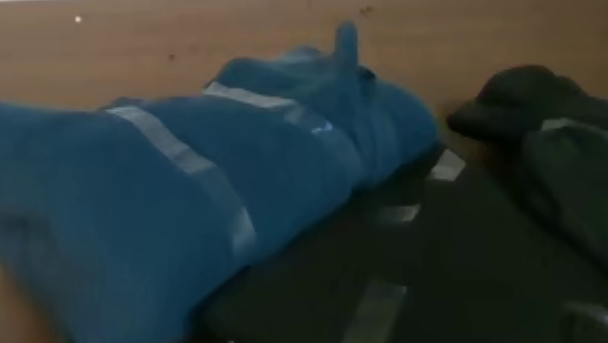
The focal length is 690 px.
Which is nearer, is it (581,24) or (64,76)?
(64,76)

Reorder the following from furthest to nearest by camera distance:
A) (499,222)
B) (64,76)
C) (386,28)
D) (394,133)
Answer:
(386,28) → (64,76) → (394,133) → (499,222)

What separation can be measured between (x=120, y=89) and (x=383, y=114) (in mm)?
215

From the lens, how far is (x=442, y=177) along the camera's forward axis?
0.320 m

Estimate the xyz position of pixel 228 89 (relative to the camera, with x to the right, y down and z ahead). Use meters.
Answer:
(-0.039, -0.041, 0.341)

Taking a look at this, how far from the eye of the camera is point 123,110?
0.297m

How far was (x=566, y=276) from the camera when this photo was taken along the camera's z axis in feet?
0.909

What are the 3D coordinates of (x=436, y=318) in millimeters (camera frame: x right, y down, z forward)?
(43, 49, 247)

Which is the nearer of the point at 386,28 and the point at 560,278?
the point at 560,278

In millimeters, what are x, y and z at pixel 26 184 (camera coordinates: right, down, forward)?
(-107, 6, 251)

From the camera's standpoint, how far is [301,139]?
29.6 cm

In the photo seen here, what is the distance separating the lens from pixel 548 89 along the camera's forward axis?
0.389 meters

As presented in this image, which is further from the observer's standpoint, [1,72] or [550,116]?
[1,72]

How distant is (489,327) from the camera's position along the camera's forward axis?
247mm

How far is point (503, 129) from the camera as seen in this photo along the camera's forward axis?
36.2 cm

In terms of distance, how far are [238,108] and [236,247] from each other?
6.9cm

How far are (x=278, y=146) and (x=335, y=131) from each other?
29 mm

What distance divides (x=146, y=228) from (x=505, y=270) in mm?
132

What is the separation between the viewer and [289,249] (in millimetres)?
276

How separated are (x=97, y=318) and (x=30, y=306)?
0.082m

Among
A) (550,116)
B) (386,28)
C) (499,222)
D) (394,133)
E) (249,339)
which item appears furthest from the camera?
(386,28)

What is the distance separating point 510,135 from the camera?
14.09 inches

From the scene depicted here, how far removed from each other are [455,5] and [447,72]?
0.373 feet
